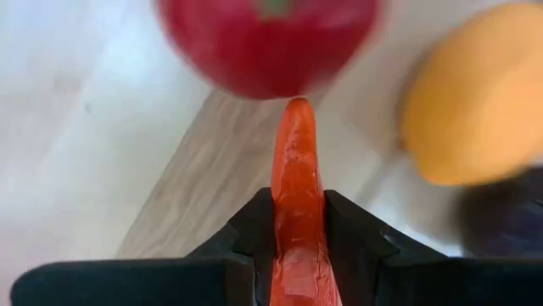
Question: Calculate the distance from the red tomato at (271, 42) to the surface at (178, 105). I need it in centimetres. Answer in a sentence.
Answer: The distance of the red tomato at (271, 42) from the surface at (178, 105) is about 4.9 cm.

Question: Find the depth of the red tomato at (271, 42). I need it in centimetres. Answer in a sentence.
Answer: The estimated depth of the red tomato at (271, 42) from the camera is 9.9 cm.

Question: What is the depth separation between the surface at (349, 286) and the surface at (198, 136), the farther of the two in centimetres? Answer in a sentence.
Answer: How much farther the surface at (198, 136) is than the surface at (349, 286) from the camera: 4.6 cm.

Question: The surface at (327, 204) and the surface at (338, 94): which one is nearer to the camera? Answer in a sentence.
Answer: The surface at (327, 204) and the surface at (338, 94) differ in depth, and the closer of them is the surface at (327, 204).

